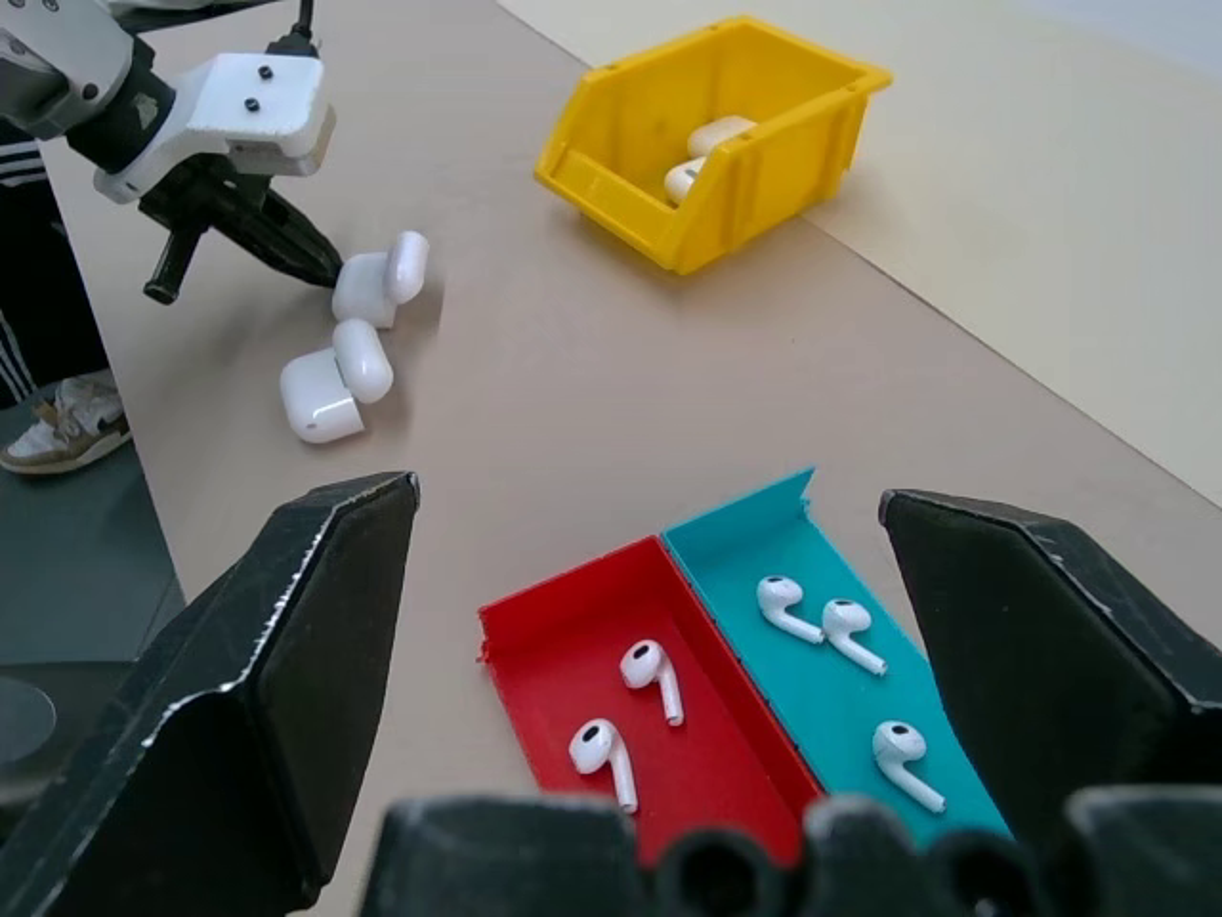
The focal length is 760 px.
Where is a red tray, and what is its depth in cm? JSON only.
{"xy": [728, 768], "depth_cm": 24.6}
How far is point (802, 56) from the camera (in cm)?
43.9
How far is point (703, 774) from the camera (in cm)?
24.5
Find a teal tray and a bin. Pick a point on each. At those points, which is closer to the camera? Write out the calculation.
Teal tray: at (829, 702), depth ≈ 26.1 cm
Bin: at (634, 109), depth ≈ 44.8 cm
Depths: 26.1 < 44.8
Answer: teal tray
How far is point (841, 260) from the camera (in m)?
0.428
